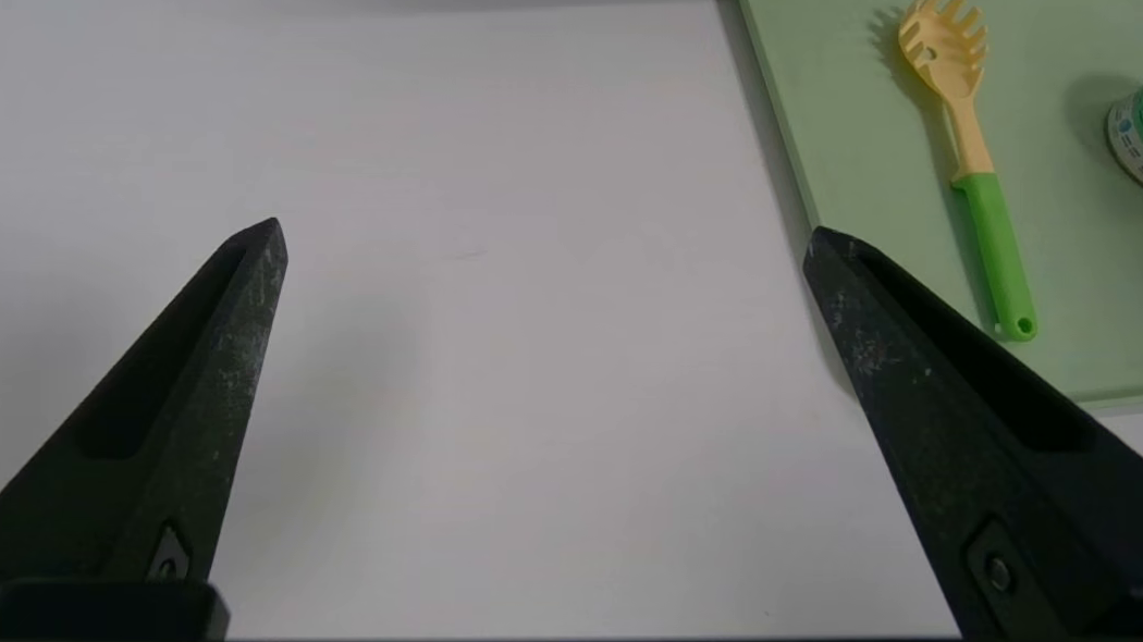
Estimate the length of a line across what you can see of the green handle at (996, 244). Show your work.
Real size ≈ 7.4 cm
Endpoints: (973, 174), (1027, 340)
Size in pixels = sqrt((1027 - 973)^2 + (340 - 174)^2) = 175 px
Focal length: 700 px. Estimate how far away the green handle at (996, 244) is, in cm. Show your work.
Distance = focal length * real size / size in pixels = 700 * 7.4 / 175 = 29.6 cm
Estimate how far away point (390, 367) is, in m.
0.273
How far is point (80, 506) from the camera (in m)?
0.069
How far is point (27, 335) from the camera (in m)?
0.267
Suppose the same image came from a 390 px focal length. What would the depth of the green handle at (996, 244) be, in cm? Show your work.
Distance = focal length * real size / size in pixels = 390 * 7.4 / 175 = 16.5 cm
